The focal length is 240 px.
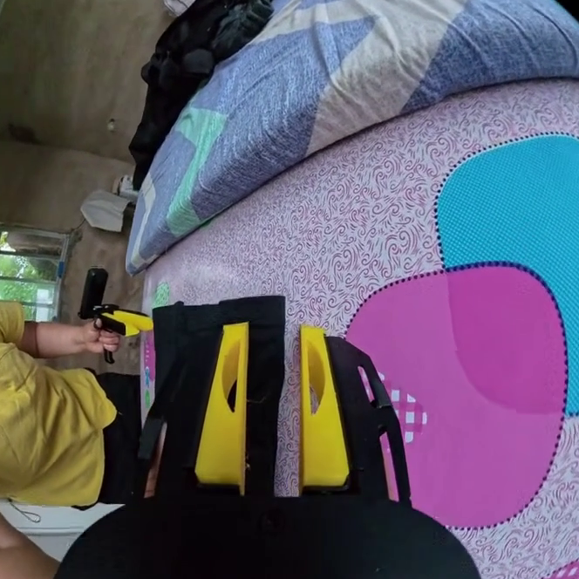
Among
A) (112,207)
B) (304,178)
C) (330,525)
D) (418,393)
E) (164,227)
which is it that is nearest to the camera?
(330,525)

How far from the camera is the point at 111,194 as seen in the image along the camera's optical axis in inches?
87.71

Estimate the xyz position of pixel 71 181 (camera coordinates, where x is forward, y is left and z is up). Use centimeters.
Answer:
(213.5, 258.0, 145.7)

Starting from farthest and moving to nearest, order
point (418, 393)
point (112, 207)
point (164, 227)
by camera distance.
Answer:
point (112, 207) > point (164, 227) > point (418, 393)

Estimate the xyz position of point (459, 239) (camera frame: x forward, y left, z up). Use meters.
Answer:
(0.124, -0.098, 0.032)

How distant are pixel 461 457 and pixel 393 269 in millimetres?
118

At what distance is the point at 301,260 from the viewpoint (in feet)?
0.692

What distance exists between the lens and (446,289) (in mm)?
125

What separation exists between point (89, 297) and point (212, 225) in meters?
0.324

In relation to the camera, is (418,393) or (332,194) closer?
(418,393)

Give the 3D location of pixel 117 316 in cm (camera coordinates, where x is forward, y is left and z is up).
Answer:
(40.8, 33.7, -4.3)

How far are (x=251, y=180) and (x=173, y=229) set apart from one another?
0.190 metres

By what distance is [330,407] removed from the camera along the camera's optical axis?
2.90 inches

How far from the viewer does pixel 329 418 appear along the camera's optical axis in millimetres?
70

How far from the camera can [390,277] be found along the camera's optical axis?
152mm

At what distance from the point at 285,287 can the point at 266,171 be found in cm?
12.0

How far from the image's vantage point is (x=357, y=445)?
6.1cm

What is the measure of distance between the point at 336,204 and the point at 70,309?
3154 millimetres

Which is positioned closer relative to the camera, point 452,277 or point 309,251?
point 452,277

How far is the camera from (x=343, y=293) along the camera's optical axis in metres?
0.176

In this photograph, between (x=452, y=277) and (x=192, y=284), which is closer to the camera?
(x=452, y=277)

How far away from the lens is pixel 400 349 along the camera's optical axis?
0.451ft

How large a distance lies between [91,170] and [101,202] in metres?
0.731
